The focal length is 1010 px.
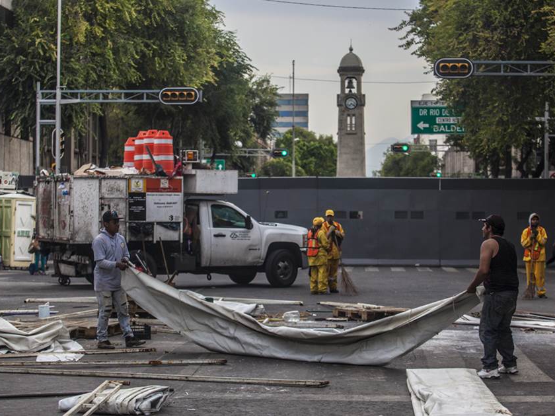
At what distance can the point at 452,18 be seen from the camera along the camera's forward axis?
33755 mm

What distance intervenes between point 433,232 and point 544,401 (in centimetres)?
3084

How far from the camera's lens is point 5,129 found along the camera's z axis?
42.6m

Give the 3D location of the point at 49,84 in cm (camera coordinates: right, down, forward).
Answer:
(-903, -489, 4046)

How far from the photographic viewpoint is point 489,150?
147 feet

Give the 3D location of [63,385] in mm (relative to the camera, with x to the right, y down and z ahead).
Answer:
(-2194, 1828, 10464)

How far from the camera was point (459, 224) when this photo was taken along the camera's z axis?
1590 inches

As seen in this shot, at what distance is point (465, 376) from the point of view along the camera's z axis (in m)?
10.5

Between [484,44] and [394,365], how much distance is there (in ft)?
71.6

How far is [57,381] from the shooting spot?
35.3 ft

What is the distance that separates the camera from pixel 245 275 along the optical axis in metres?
25.5

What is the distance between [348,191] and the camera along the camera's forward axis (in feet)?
132

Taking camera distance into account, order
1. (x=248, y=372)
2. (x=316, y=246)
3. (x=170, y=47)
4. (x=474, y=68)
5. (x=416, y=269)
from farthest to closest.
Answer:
(x=170, y=47)
(x=416, y=269)
(x=474, y=68)
(x=316, y=246)
(x=248, y=372)

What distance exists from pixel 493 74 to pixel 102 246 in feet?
55.3

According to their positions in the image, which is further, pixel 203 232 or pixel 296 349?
pixel 203 232

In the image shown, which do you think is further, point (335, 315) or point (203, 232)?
point (203, 232)

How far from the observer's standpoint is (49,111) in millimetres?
40960

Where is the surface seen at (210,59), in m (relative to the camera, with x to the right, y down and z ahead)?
(-3.07, -6.79, 46.52)

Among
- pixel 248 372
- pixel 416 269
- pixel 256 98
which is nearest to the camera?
pixel 248 372

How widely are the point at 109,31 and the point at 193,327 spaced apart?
30551mm

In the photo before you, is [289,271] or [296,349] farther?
[289,271]

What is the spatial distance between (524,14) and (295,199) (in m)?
12.6

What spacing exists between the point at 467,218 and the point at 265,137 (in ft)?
133
